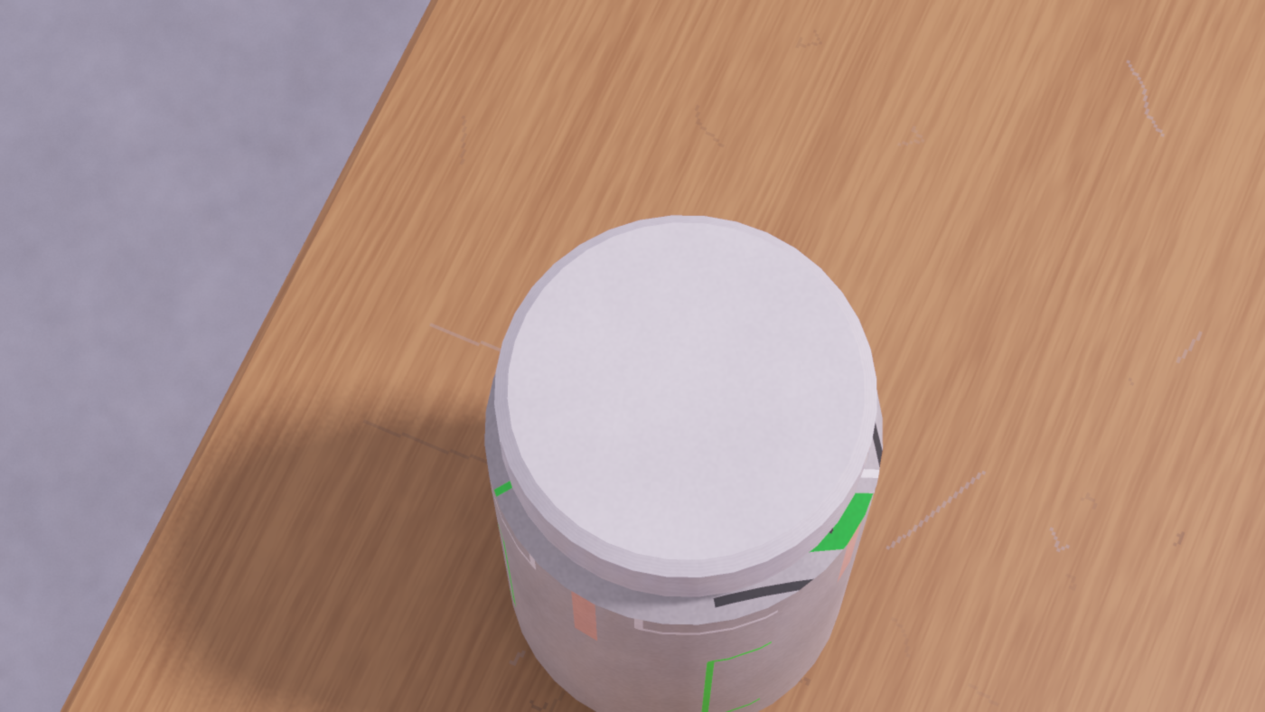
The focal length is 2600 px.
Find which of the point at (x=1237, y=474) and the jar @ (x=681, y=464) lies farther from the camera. point at (x=1237, y=474)
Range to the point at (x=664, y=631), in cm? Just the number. 38.8
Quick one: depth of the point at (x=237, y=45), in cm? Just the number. 140.8
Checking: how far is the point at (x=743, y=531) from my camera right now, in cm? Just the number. 36.8
